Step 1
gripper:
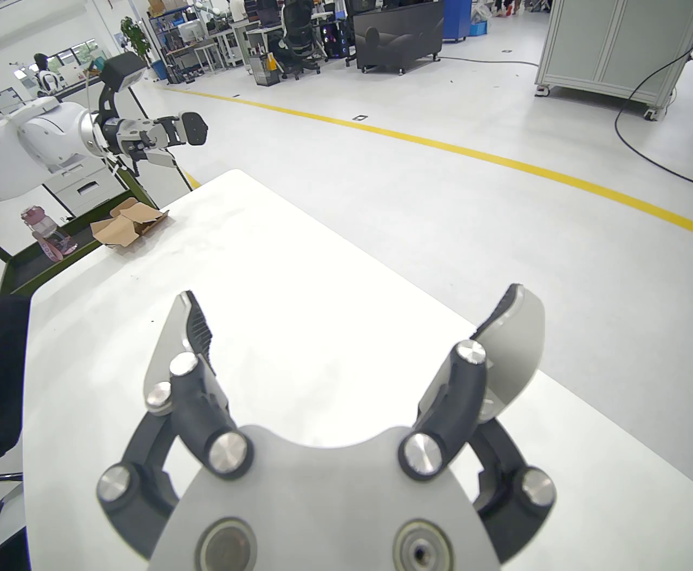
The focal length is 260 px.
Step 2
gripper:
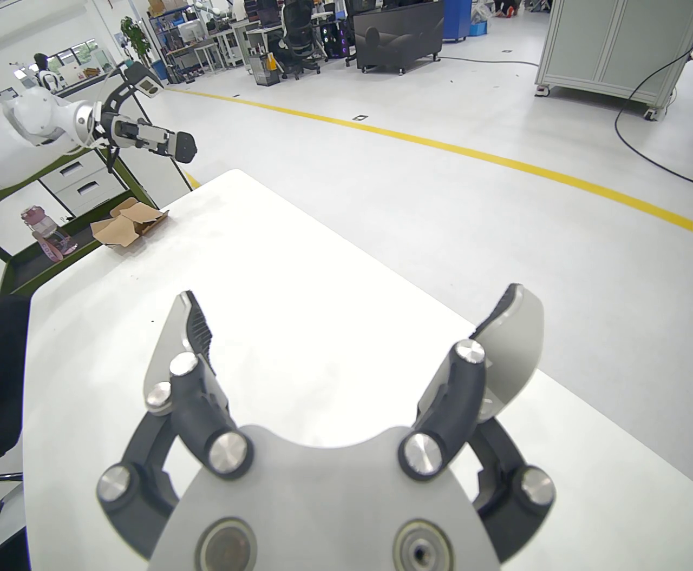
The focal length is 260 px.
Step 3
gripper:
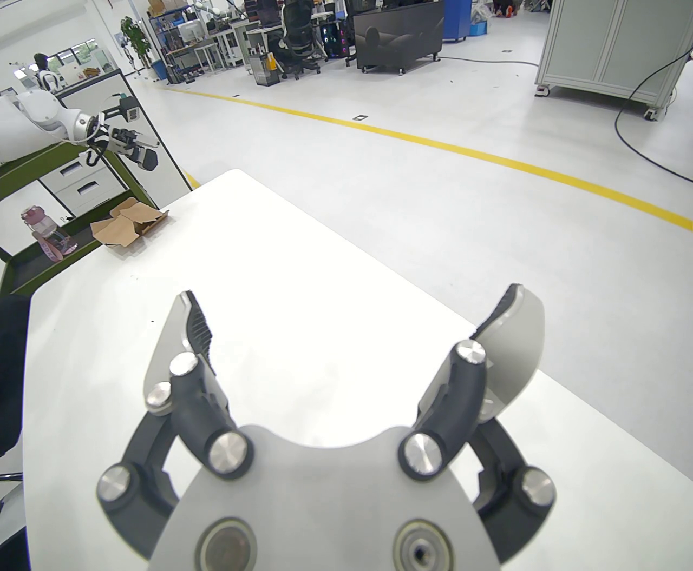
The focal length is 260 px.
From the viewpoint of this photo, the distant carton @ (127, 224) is 0.58 m away.
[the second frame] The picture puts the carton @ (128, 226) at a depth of 0.57 m.
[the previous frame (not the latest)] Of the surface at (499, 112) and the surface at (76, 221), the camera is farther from the surface at (499, 112).
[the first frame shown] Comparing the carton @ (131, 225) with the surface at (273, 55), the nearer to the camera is the carton @ (131, 225).
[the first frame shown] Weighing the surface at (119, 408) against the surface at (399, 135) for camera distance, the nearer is the surface at (119, 408).
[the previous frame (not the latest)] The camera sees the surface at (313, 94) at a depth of 3.00 m.
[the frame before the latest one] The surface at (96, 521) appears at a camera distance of 0.25 m.
